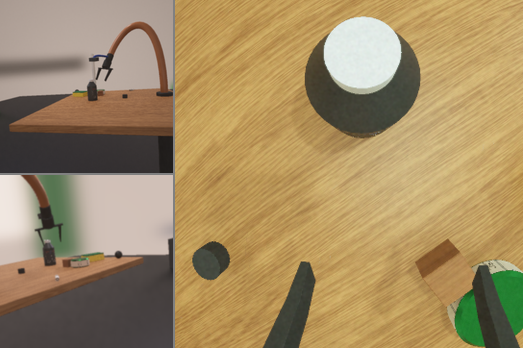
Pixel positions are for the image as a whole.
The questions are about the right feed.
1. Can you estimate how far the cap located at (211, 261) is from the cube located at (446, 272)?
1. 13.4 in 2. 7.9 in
2
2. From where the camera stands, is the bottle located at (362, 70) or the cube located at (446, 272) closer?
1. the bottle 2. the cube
1
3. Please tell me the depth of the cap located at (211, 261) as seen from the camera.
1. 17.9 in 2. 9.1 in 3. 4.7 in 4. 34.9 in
2
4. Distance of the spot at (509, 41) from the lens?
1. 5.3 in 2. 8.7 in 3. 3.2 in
2
